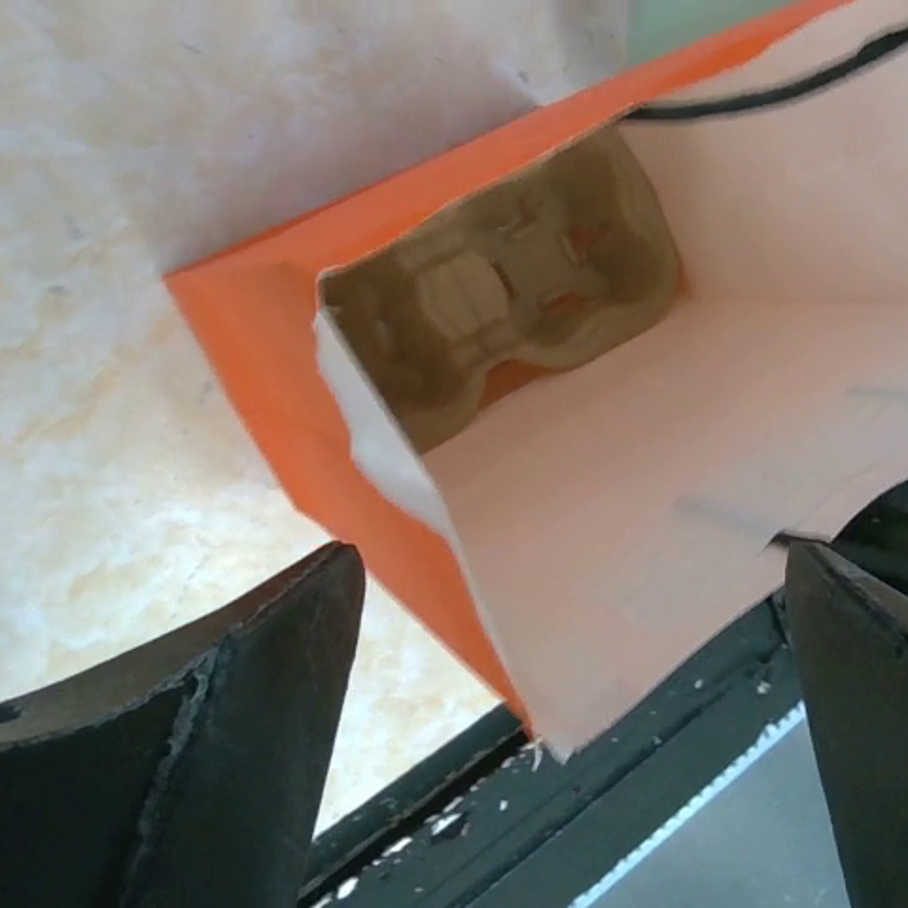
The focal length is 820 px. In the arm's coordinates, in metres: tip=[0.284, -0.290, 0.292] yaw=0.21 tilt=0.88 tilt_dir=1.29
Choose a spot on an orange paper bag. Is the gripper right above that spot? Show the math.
Orange paper bag: pixel (878, 273)
Spot straight below the gripper: (282, 435)
Error right in the picture ≈ 0.178 m
Error up in the picture ≈ 0.068 m
Picture right, in the arm's axes = (cos(yaw), sin(yaw)) = (cos(0.21), sin(0.21)) = (0.978, 0.208)
Picture up, in the arm's axes = (-sin(yaw), cos(yaw)) = (-0.208, 0.978)
Move = error right × picture right + error up × picture up = 0.178 × (0.978, 0.208) + 0.068 × (-0.208, 0.978) = (0.160, 0.104) m
Goal = tip + move = (0.284, -0.290) + (0.160, 0.104) = (0.444, -0.186) m
Length of the move = √(0.160² + 0.104²) = 0.191 m
Lined up (within 0.02 m)? 0.191 ≥ 0.02, so no
